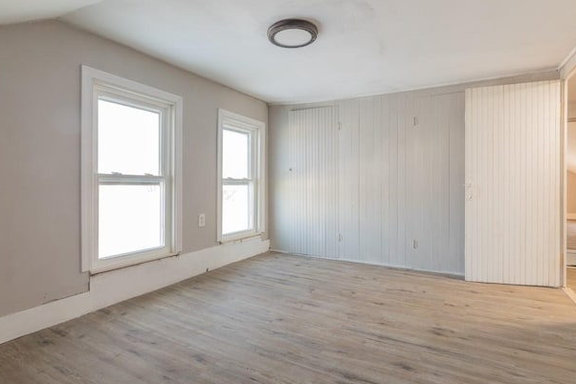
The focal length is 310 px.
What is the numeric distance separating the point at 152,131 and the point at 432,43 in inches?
110

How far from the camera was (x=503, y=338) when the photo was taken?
2.15 m

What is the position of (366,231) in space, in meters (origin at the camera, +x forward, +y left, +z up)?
(4.24, -1.09, -0.55)

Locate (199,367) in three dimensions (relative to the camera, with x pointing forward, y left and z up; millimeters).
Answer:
(1777, 517, -1023)

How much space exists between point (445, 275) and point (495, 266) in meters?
0.52

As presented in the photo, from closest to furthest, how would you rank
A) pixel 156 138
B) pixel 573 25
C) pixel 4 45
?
pixel 4 45, pixel 573 25, pixel 156 138

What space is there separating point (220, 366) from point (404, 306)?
5.53 ft

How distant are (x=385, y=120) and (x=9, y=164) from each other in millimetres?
3871

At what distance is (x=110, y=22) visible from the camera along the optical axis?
2301 millimetres

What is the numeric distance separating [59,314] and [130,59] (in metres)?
2.24

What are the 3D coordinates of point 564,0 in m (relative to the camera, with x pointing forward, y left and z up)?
(2.04, -1.82, 1.26)

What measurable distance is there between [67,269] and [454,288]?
3.57 m

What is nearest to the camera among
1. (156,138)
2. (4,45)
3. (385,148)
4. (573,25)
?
(4,45)

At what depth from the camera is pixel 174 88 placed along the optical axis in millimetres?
3234

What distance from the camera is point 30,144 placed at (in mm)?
2131

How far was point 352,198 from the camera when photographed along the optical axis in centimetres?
433

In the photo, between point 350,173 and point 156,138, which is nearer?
point 156,138

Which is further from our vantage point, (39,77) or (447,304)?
(447,304)

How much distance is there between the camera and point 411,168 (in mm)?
3972

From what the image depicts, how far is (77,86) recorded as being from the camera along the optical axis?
240 cm

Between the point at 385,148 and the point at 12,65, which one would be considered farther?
the point at 385,148

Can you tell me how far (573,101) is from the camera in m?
4.39

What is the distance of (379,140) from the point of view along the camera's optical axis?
4136mm
